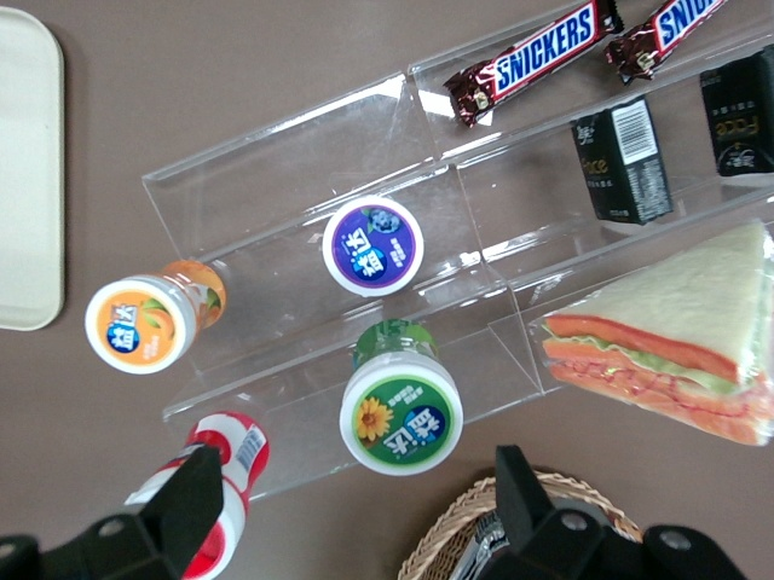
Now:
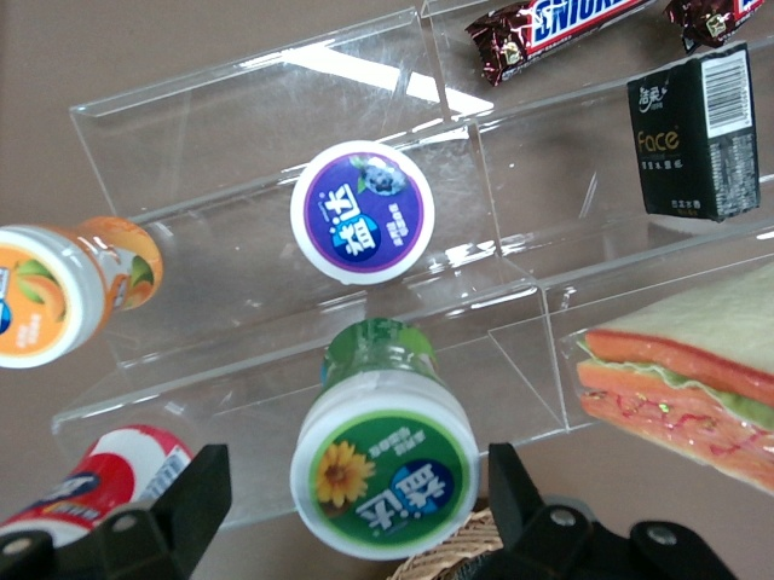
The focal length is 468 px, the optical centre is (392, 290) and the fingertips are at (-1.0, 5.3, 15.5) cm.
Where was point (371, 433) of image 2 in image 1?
[389, 391]
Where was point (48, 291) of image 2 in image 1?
[163, 319]
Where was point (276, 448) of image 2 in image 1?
[323, 422]
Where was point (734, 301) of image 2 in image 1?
[645, 285]
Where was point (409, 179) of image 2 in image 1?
[402, 220]
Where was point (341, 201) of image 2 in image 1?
[357, 239]
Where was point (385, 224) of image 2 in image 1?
[389, 252]
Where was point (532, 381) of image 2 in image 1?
[518, 360]
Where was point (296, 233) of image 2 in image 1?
[327, 264]
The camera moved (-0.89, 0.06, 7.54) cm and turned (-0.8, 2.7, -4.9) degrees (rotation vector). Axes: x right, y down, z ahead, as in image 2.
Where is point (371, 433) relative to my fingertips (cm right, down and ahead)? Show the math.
Match in image 1: (389, 391)
Lens distortion: small
Corrected for the turn = (389, 391) rotated by (0.8, -2.7, 4.9) degrees = (359, 383)
Shift in y = 383 − 433 = -50 px
Pixels from centre = 383 − 290 = 93 px
Depth = (focal length × move down − pixels from centre × move ahead) / shift = (468 × 0.06 − 93 × 7.54) / (-50) = (28.08 − 701.22) / (-50) = -673.14 / (-50) = 13.5 cm
Right of the camera = (x − centre x) × depth / focal length = (371 − 392) × 13.5 / 468 = -0.6 cm
Down from the camera = (y − centre y) × depth / focal length = (433 − 290) × 13.5 / 468 = 4.1 cm
From the fingertips = (right, down, depth) − fingertips = (-0.6, 4.1, 13.5) − (-1.0, 5.3, 15.5) = (0.4, -1.2, -2.0) cm
Between the fingers? maybe
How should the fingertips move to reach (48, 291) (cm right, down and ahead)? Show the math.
Match in image 1: (163, 319)
Lens distortion: small
Corrected for the turn = (163, 319) rotated by (0.8, -2.7, 4.9) degrees = (134, 292)
Shift in x = 134 − 48 = 86 px
Pixels from centre = 134 − 392 = -258 px
Depth = (focal length × move right − pixels from centre × move ahead) / shift = (468 × (-0.89) − (-258) × 7.54) / 86 = (-416.52 − (-1945.32)) / 86 = 1528.8 / 86 = 17.8 cm
Right of the camera = (x − centre x) × depth / focal length = (48 − 392) × 17.8 / 468 = -13.1 cm
Down from the camera = (y − centre y) × depth / focal length = (291 − 290) × 17.8 / 468 = 0.0 cm
From the fingertips = (right, down, depth) − fingertips = (-13.1, 0.0, 17.8) − (-1.0, 5.3, 15.5) = (-12.1, -5.3, 2.3) cm
Between the fingers? no
